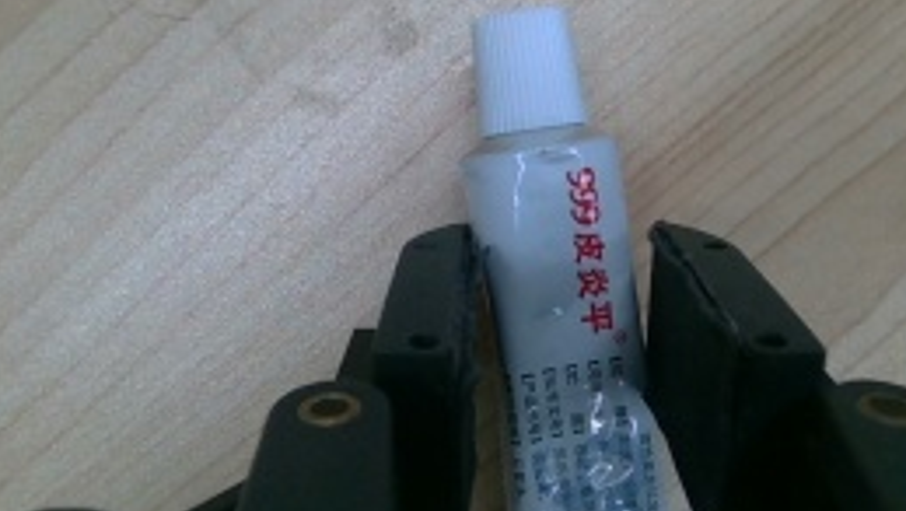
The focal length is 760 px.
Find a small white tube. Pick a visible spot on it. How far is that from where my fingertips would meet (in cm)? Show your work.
Where the fingertips would meet: pixel (547, 295), depth ≈ 11.4 cm
Small white tube: pixel (564, 334), depth ≈ 8.8 cm
Forward = object depth - fingertip depth = 8.8 - 11.4 = -2.6 cm
Right of the fingertips ≈ 0.0 cm
Down from the fingertips ≈ 0.3 cm
Straight-line distance = sqrt(forward^2 + right^2 + down^2) = sqrt((-2.6)^2 + 0.0^2 + 0.3^2) = 2.6 cm
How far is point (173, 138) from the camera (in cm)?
11.7
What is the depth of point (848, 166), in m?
0.12
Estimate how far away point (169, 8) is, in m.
0.12
